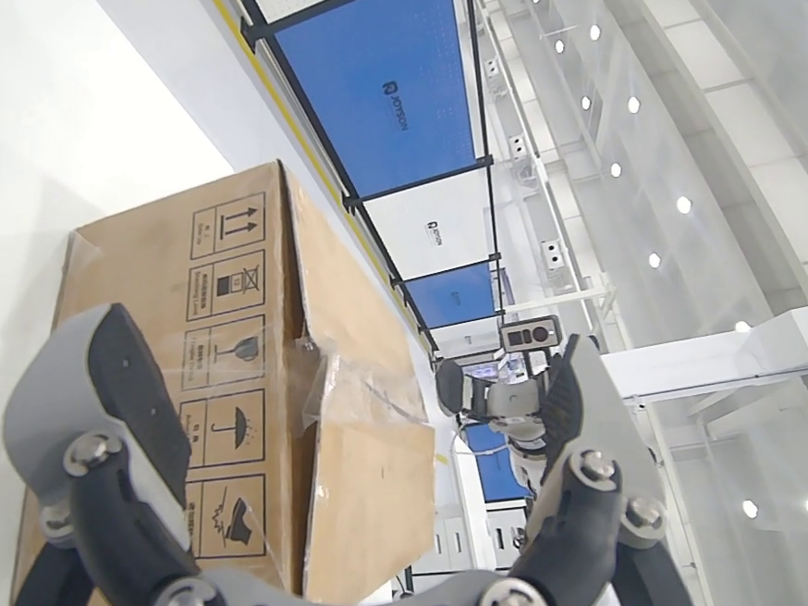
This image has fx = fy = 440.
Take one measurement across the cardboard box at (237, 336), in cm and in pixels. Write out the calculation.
Real size ≈ 27.7 cm
Endpoints: (158, 201), (383, 583)
Size in the image = √((383 - 158)² + (583 - 201)²) = 443 px
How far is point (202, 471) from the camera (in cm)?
20.4
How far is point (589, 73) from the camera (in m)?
6.23
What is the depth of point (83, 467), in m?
0.07
